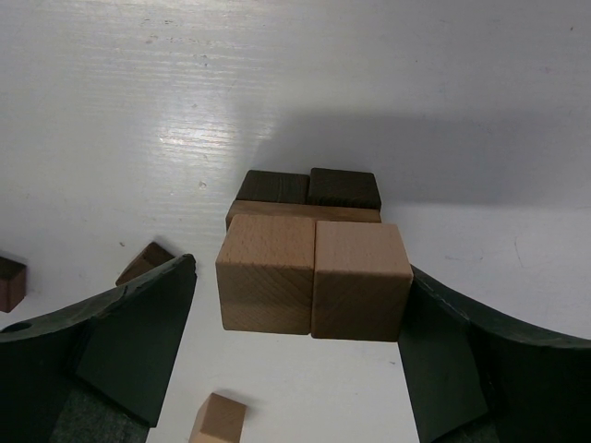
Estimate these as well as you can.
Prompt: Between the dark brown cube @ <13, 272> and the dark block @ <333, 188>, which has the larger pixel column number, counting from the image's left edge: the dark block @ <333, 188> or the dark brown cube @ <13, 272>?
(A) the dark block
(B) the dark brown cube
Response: (A)

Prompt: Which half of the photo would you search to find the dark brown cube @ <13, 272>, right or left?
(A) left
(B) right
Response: (A)

